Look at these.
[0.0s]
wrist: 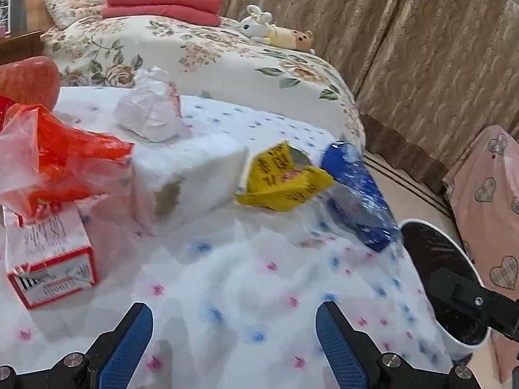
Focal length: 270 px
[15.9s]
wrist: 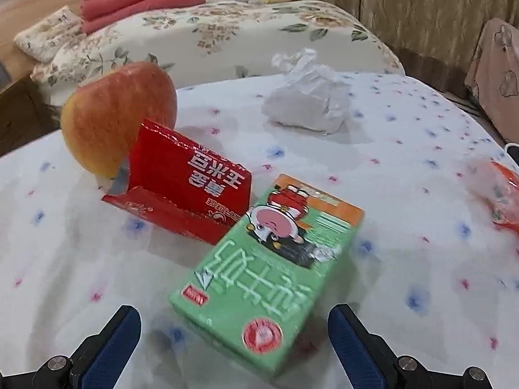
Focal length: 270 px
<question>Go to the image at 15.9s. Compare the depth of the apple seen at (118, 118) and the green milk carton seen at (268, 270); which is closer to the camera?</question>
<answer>The green milk carton sits closer.</answer>
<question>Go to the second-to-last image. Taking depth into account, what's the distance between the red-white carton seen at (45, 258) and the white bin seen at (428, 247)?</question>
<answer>It's about 0.456 m.</answer>
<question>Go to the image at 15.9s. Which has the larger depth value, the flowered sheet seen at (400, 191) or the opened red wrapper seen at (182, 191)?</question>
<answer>It would be the flowered sheet.</answer>
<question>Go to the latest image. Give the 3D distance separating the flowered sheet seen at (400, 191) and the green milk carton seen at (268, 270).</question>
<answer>Looks like 0.127 m.</answer>
